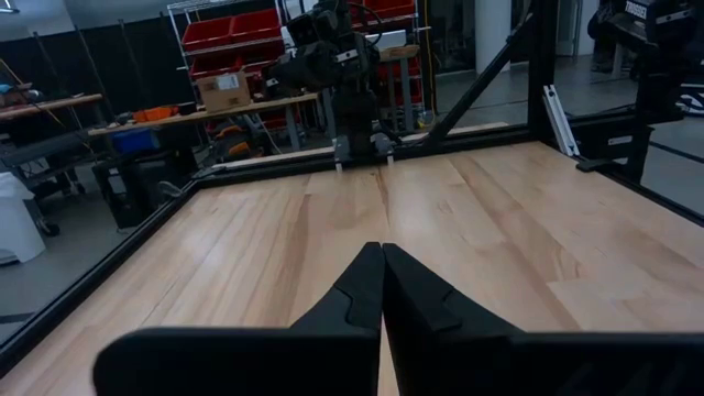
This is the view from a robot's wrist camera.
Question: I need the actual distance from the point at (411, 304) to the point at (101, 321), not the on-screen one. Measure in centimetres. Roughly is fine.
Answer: Straight-line distance, the point at (411, 304) to the point at (101, 321): 45 cm.

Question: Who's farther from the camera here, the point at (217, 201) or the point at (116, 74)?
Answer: Comparing the point at (116, 74) and the point at (217, 201), the more distant object is the point at (116, 74).

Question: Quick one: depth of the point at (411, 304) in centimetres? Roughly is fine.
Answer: The point at (411, 304) has a depth from the camera of 7 cm.

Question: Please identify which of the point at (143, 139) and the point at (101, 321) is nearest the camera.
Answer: Comparing how far the point at (143, 139) and the point at (101, 321) are from the camera, the nearer is the point at (101, 321).

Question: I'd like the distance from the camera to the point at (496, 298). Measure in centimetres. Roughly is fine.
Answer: The point at (496, 298) has a depth from the camera of 34 cm.

